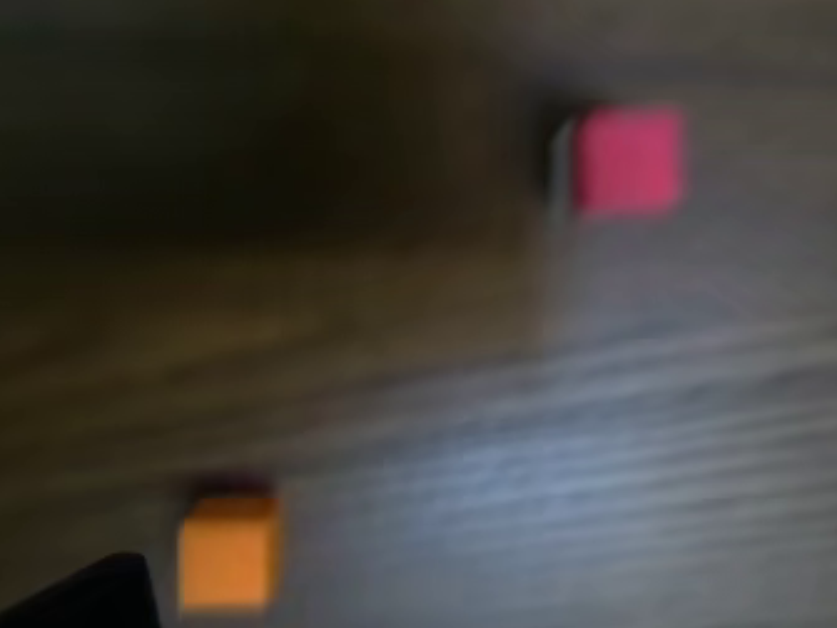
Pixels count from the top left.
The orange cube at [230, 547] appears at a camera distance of 24.8 cm.
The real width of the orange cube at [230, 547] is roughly 3.0 cm.
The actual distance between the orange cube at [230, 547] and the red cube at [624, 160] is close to 16.6 cm.
